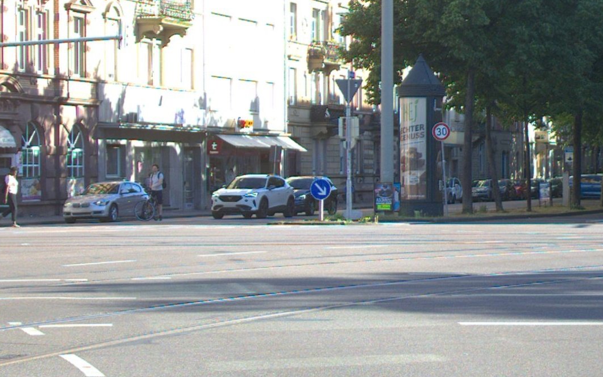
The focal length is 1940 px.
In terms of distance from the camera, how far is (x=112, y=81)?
76.8 metres

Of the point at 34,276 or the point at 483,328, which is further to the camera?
the point at 34,276

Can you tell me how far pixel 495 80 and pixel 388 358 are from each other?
5980 centimetres

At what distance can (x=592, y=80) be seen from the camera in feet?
244

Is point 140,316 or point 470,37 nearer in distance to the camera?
point 140,316

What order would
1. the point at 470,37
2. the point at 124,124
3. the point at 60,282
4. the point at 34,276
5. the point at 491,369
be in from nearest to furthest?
the point at 491,369, the point at 60,282, the point at 34,276, the point at 470,37, the point at 124,124

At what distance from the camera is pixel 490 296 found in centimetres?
1977

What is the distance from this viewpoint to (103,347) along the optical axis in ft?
48.5

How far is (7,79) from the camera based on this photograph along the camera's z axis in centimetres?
6850

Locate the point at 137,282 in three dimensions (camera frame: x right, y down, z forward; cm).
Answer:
(-189, 107, 2245)

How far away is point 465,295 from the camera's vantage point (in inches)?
790

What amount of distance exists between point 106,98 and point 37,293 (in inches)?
2199

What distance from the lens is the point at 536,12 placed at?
225ft

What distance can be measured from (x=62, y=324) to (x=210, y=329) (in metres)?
1.37

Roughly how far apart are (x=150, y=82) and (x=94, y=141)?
5.34 metres

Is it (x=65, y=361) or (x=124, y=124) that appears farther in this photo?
(x=124, y=124)

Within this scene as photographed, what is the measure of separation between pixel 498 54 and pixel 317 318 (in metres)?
51.5

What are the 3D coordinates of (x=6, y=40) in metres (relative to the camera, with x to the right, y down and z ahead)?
(-8.82, -4.39, 58.44)

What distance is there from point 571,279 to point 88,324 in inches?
298

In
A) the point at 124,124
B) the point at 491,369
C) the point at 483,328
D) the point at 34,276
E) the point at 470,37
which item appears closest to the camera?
the point at 491,369

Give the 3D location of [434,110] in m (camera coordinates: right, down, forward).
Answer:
(4.47, -2.61, 64.94)

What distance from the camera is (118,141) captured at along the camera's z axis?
77190 millimetres

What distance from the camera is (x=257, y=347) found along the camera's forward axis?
48.4 feet
